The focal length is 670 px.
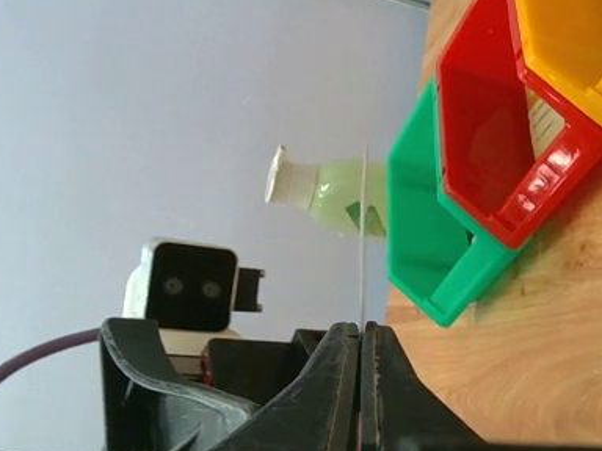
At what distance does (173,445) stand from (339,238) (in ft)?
2.150

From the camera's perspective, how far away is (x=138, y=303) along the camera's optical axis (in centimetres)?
31.9

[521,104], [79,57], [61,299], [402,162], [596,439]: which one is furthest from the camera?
[79,57]

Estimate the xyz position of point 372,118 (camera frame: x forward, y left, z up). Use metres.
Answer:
(0.915, -0.099, 0.144)

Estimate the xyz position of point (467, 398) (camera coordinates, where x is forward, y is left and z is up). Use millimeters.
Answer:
(548, -141, -146)

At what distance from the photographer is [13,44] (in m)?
0.854

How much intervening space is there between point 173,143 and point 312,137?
0.178 meters

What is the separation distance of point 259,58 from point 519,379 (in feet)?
1.915

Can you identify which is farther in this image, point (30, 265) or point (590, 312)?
point (30, 265)

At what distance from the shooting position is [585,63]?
38.9cm

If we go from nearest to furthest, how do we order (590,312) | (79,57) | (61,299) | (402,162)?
(590,312) → (402,162) → (61,299) → (79,57)

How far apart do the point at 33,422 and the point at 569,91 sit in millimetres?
673

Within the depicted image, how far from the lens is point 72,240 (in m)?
0.822

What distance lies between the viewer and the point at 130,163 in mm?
850

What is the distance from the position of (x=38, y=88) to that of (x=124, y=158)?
13.0cm

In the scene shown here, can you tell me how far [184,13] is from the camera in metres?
0.899

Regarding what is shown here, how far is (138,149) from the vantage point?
855mm

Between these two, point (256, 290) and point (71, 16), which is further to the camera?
point (71, 16)

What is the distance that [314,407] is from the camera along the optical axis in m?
0.095

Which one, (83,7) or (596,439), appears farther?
(83,7)

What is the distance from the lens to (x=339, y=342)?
13.0 cm

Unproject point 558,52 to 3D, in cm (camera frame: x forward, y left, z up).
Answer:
(39.0, -15.3, 10.2)

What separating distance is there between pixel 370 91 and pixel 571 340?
0.572m
